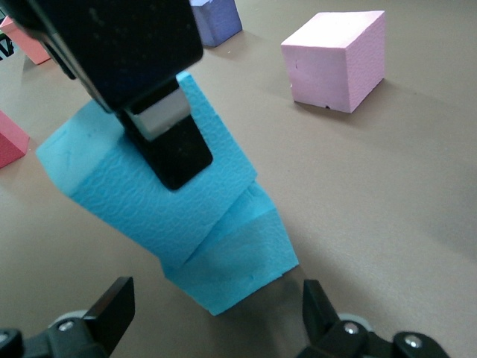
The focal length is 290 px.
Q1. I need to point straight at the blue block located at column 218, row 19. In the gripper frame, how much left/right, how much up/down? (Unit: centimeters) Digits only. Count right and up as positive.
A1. (-2.1, 27.6)

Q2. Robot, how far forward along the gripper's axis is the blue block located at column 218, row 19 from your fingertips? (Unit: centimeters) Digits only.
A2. 31.7

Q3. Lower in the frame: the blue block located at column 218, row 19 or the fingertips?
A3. the fingertips

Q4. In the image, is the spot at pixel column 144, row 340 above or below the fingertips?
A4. below

